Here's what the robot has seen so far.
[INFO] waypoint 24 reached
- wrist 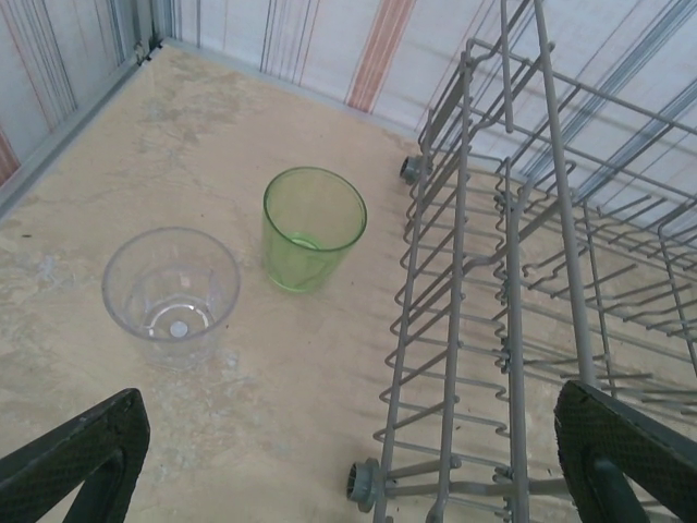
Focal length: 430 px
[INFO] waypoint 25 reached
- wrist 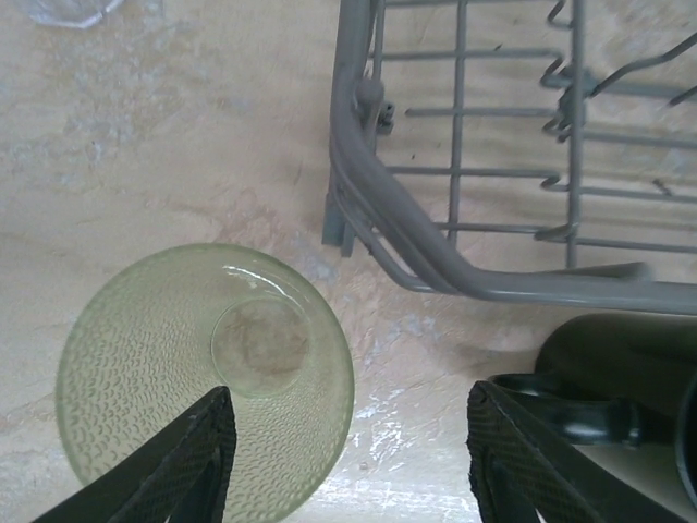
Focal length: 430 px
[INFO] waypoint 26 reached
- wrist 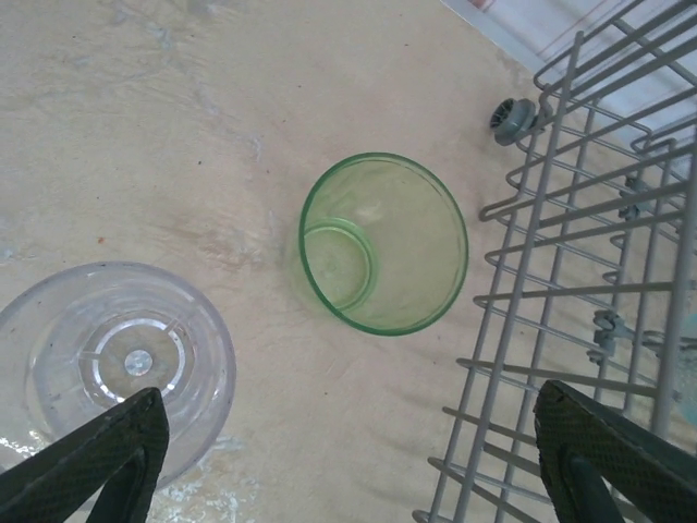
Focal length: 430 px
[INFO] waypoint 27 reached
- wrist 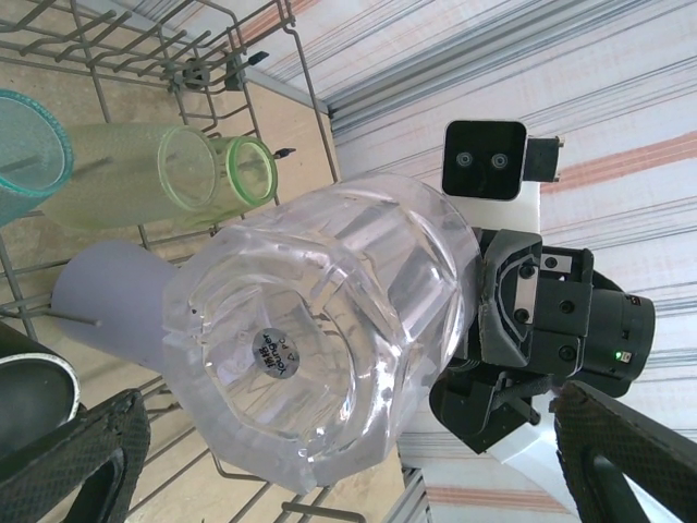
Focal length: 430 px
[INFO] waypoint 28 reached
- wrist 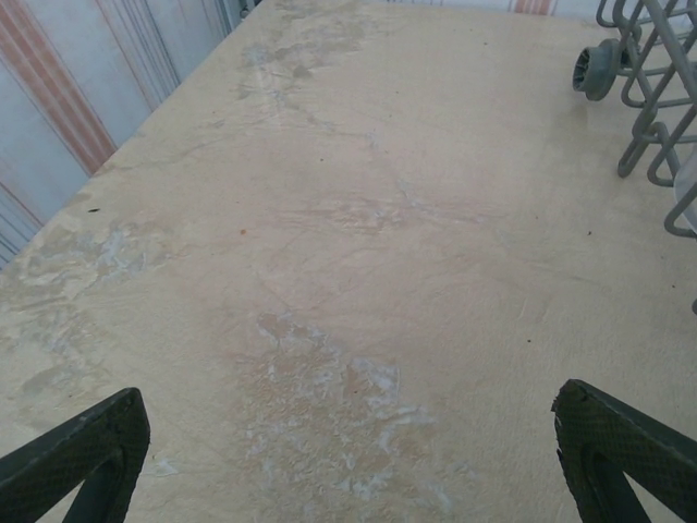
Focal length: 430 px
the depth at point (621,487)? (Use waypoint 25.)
about 6 centimeters
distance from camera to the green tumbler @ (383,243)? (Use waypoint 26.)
about 29 centimeters
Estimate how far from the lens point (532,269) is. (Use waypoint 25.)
about 24 centimeters
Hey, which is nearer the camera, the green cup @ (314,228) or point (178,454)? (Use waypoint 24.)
point (178,454)
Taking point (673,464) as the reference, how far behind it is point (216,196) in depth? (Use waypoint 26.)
about 20 centimeters
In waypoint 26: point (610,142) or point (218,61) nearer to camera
point (218,61)
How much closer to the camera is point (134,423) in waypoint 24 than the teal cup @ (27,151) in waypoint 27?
12 centimeters
